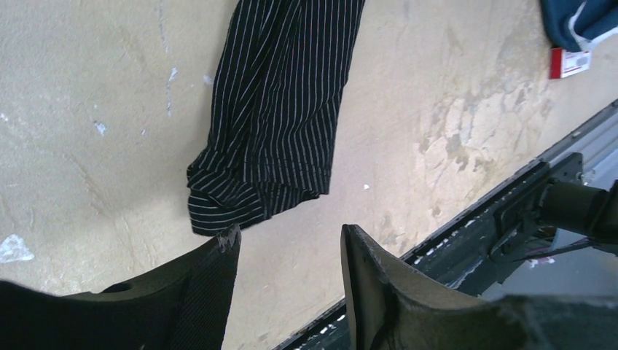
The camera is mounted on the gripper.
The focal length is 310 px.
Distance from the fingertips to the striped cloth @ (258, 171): 8.2 cm.
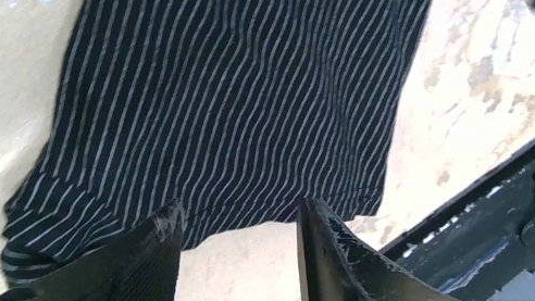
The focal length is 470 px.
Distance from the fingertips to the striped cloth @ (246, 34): 9.2 cm.
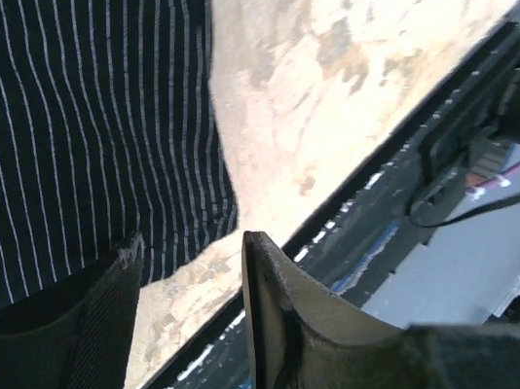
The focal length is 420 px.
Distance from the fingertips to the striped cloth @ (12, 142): 6.9 cm.
